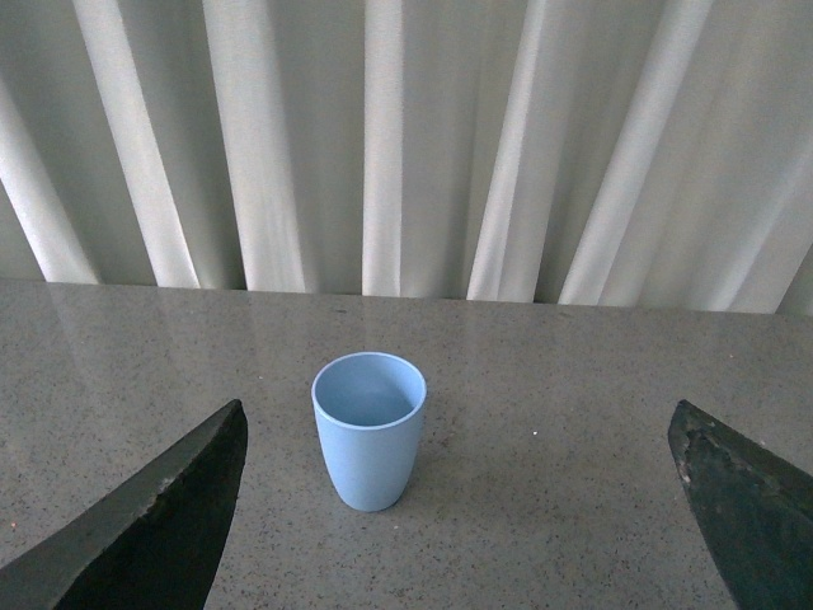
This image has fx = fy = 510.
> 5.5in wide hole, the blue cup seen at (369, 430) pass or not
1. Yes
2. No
1. Yes
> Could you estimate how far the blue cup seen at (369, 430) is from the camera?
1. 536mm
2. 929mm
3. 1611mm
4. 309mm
4. 309mm
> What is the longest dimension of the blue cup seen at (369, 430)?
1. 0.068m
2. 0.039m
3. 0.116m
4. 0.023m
3. 0.116m
